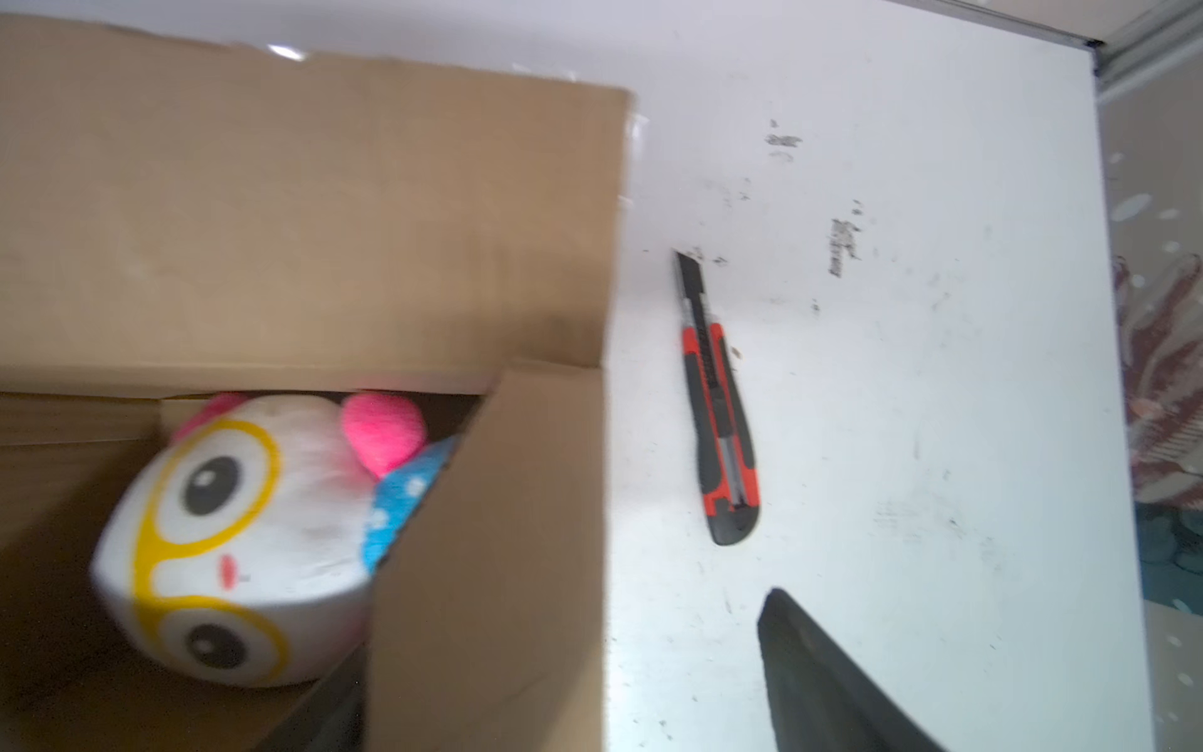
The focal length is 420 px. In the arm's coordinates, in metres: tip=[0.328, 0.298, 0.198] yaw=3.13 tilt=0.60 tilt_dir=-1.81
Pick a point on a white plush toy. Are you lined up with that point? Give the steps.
White plush toy: at (247, 541)
Spot straight below the gripper: (551, 487)
Offset right in the picture ≈ -0.125 m
Offset up in the picture ≈ -0.004 m
Picture right, in the arm's axes = (cos(yaw), sin(yaw)) = (cos(3.13), sin(3.13)) = (-1.000, 0.012)
Picture up, in the arm's axes = (-sin(yaw), cos(yaw)) = (-0.012, -1.000)
Move = offset right × picture right + offset up × picture up = -0.125 × (-1.000, 0.012) + (-0.004) × (-0.012, -1.000) = (0.125, 0.003) m
Target = tip + move = (0.328, 0.298) + (0.125, 0.003) = (0.453, 0.301) m
Distance to move = √(0.125² + 0.003²) = 0.125 m
Lined up (within 0.02 m)? 0.125 ≥ 0.02, so no
